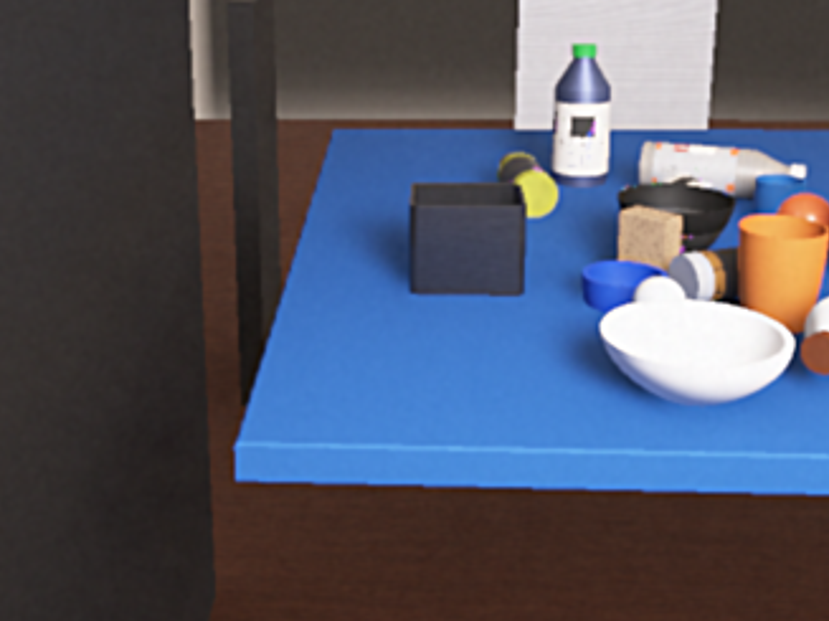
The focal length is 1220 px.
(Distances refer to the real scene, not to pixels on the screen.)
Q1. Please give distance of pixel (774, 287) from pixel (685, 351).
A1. ~4 inches

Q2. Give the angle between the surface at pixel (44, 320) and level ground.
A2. ~90°

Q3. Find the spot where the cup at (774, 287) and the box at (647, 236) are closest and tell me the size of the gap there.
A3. ~3 inches

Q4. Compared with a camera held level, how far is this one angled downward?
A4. ~21°

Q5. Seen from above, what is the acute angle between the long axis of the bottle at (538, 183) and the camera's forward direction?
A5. ~7°

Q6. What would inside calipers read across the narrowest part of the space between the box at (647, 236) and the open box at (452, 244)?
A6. ~3 inches

